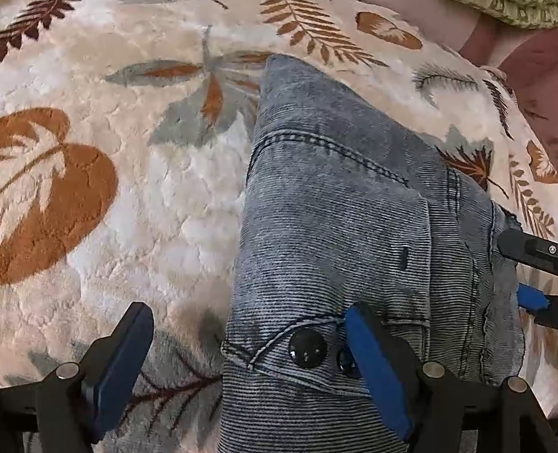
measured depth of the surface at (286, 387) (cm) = 9.6
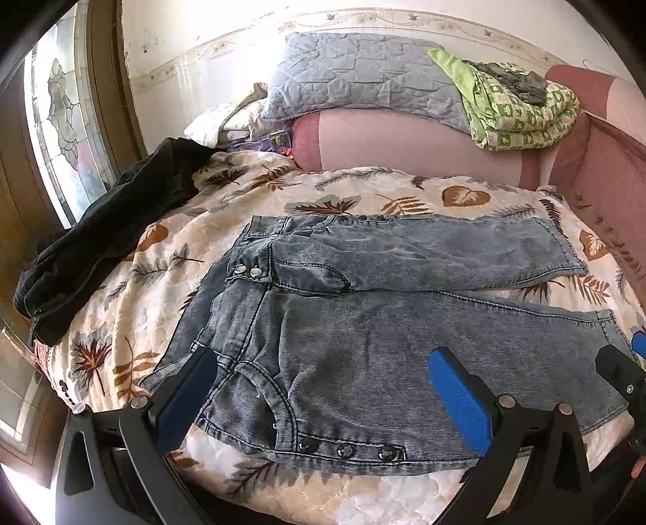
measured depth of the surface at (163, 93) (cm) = 78.2
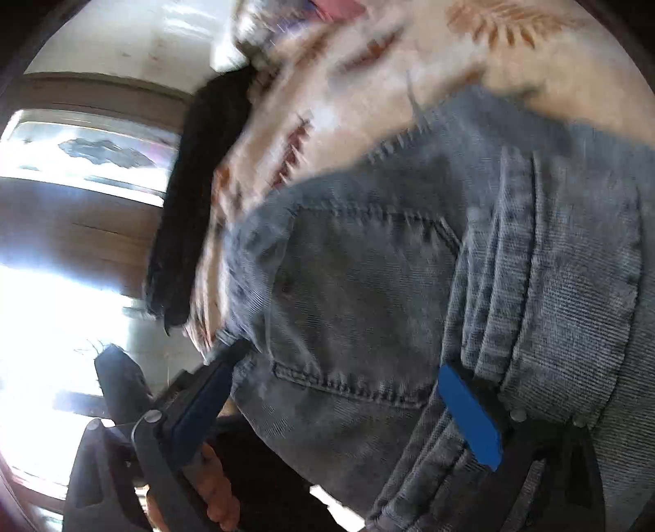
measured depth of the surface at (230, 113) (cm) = 46.2
